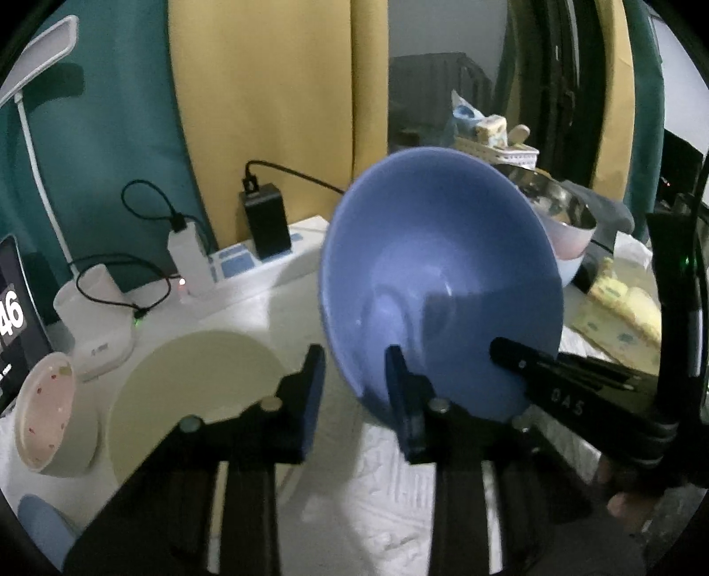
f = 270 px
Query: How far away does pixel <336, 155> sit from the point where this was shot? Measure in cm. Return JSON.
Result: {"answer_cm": 28.7}
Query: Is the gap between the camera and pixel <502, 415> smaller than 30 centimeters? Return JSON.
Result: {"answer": true}
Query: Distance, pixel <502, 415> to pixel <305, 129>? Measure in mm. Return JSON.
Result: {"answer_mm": 298}
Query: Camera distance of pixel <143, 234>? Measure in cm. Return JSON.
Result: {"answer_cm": 24.6}
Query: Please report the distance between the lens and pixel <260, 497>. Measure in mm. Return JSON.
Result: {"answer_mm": 44}
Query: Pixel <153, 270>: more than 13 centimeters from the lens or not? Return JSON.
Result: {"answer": true}
